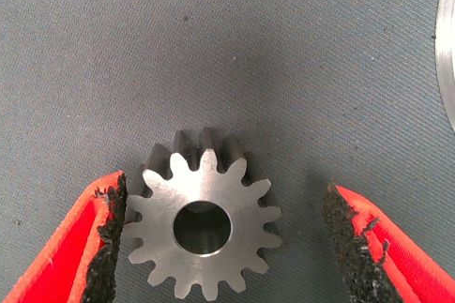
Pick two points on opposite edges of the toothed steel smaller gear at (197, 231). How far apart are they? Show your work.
Physical size ≈ 3.5 cm
Endpoints: (174, 277), (239, 153)
Size in the image = √((239 − 174)² + (277 − 153)²) = 140 px
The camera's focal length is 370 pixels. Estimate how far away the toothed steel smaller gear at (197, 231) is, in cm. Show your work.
Depth = focal length × physical size ÷ size in the image = 370 × 3.5 ÷ 140 = 9.2 cm
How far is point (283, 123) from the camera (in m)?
0.118
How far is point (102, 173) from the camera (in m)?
0.120
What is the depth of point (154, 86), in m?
0.115
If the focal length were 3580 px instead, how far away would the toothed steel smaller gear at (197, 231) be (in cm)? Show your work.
Depth = focal length × physical size ÷ size in the image = 3580 × 3.5 ÷ 140 = 89.5 cm
